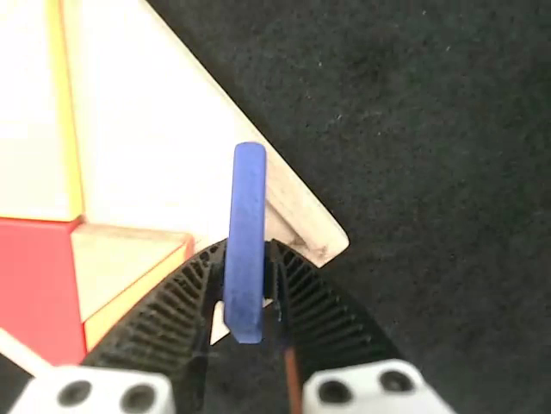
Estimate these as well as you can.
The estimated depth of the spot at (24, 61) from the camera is 106 mm.
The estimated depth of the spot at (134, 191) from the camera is 124 mm.
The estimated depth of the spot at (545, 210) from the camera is 133 mm.
